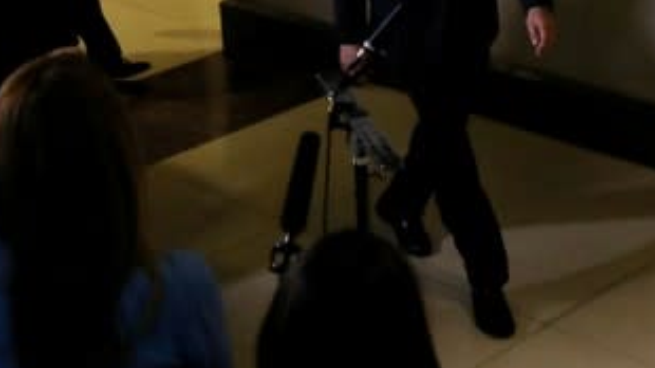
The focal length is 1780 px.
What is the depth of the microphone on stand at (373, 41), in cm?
449.2
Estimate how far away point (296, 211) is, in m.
3.609
